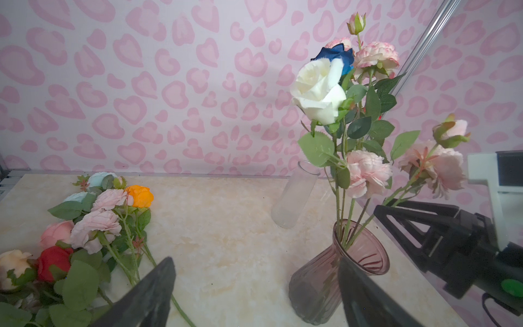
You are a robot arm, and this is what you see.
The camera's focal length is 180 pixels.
Would you need to add to the pink peony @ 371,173's x-coordinate to reach the centre's x?

No.

If I flick the pink peony sideways toward whichever left-or-right border of the image is farthest, does it go left or right?

Left.

Compared with the pink peony, does the white rose @ 316,91 need the focus ring turned more toward minimum focus?

Yes.

Calling sorted(objects, key=lambda o: o.y) on pixel coordinates with y pointing down, which is last, the pink peony or the white rose @ 316,91?

The pink peony.

If I nudge the blue rose @ 336,52 horizontally to decrease its separation from the gripper, does it move right or left?

Left.

If the right side of the image is trimmed away right up to the gripper, is the blue rose @ 336,52 removed?

Yes.

